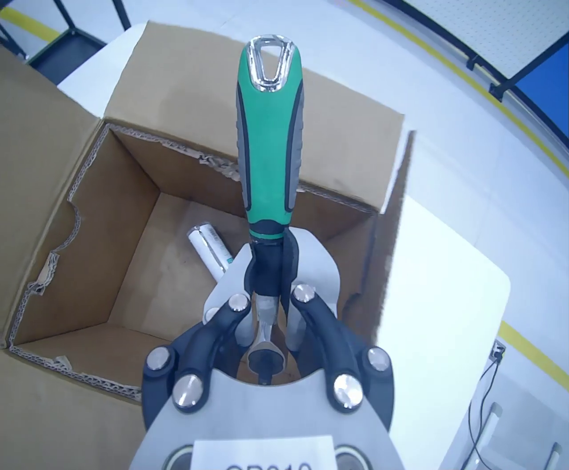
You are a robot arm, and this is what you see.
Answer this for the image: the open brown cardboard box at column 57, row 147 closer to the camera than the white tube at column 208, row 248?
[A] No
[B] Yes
B
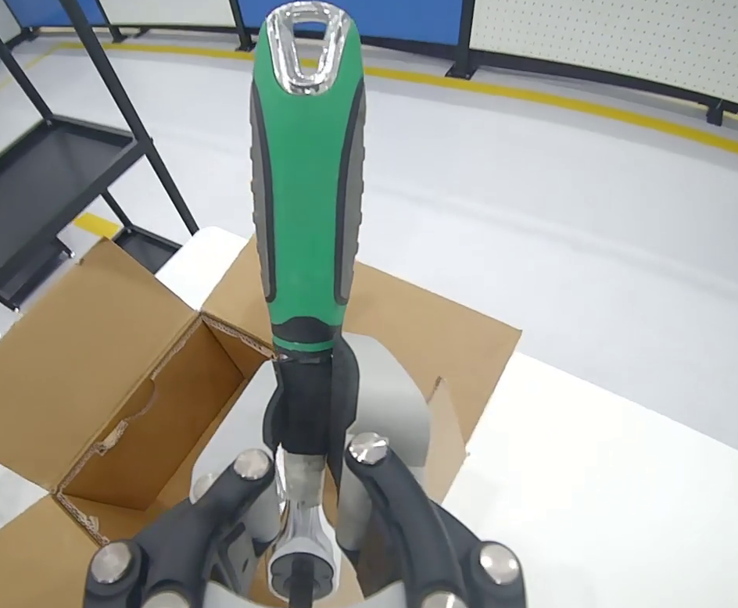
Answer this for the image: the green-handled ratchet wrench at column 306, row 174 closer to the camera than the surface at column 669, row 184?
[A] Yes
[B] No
A
